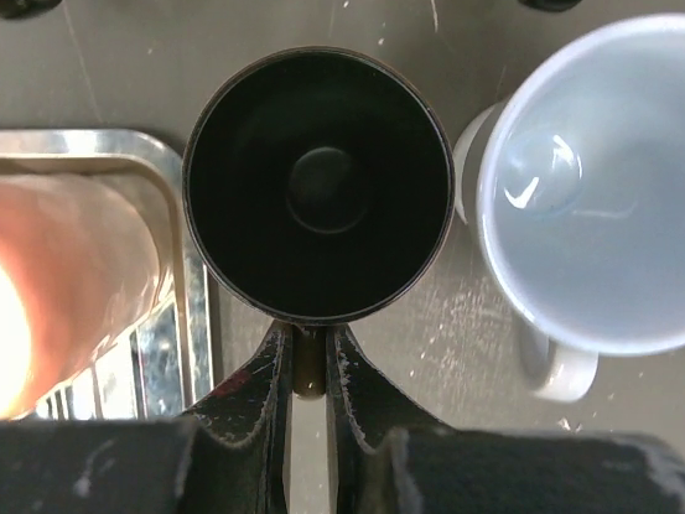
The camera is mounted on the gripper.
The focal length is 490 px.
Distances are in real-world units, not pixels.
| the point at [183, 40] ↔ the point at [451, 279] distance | 16.1 cm |
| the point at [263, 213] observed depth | 13.6 cm |
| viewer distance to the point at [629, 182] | 16.7 cm |
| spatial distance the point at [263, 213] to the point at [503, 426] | 18.1 cm |
